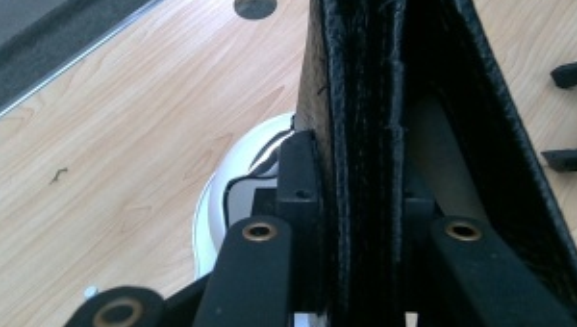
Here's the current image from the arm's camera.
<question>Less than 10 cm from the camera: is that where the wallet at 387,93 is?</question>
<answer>Yes</answer>
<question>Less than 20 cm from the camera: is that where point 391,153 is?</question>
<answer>Yes</answer>
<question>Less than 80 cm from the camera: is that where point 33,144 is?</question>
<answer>Yes</answer>
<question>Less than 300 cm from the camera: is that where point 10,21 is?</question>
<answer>Yes</answer>
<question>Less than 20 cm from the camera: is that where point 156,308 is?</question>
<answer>Yes</answer>
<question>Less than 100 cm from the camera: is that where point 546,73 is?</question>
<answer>Yes</answer>
